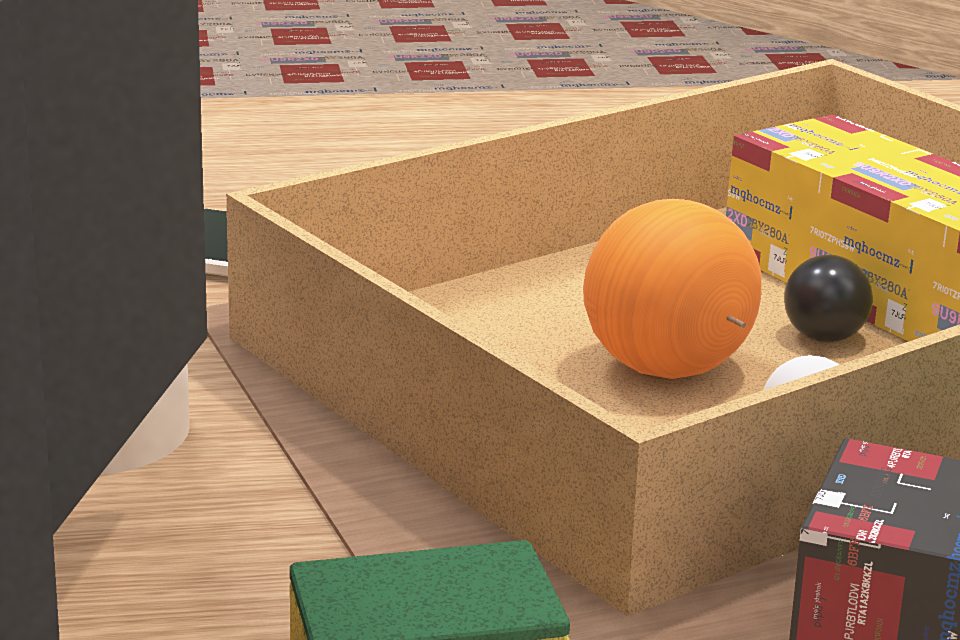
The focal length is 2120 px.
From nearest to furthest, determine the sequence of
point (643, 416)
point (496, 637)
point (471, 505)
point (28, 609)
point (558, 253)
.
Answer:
point (28, 609), point (496, 637), point (471, 505), point (643, 416), point (558, 253)

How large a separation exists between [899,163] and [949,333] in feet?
0.72

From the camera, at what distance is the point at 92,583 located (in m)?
0.83

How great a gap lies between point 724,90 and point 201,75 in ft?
10.90

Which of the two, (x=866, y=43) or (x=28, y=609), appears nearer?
(x=28, y=609)

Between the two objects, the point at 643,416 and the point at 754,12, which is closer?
the point at 643,416

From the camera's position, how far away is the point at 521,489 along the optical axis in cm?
84.9

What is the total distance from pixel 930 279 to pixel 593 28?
3809mm

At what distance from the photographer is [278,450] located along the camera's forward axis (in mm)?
930

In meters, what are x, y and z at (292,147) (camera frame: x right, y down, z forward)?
(-0.114, -0.105, 1.282)

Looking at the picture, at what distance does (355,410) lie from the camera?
94.3 centimetres

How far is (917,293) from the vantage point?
1.02 m

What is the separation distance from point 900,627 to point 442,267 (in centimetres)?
39.8

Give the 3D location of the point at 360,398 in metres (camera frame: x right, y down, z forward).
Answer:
(-0.053, 0.035, 0.937)

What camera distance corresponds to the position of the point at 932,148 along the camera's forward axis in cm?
115.9

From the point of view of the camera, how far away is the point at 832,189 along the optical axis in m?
1.05

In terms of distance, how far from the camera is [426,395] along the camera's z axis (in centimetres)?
89.2
